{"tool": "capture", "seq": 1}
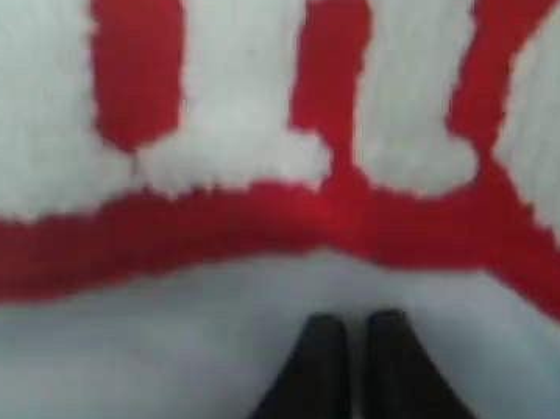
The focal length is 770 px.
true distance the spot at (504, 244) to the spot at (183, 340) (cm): 5.0
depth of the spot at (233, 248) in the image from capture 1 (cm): 11.5
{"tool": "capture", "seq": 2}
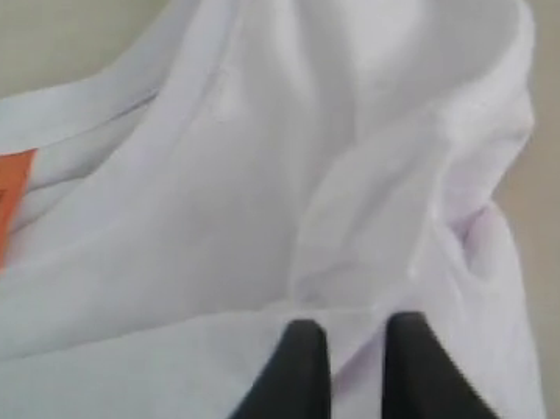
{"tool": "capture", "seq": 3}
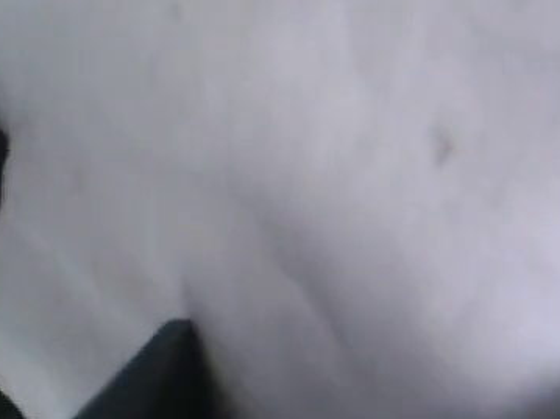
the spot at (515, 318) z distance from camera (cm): 8.9
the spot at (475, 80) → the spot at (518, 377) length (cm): 3.6
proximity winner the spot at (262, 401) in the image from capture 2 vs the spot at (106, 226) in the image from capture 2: spot at (262, 401) in the image from capture 2
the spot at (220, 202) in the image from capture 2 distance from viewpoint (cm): 20.4
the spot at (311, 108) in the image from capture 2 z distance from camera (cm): 19.4
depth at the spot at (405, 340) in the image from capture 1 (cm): 10.6
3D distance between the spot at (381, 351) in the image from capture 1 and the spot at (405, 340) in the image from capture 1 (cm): 0.5
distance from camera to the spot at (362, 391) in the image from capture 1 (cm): 10.8
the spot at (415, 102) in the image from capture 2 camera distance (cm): 17.6
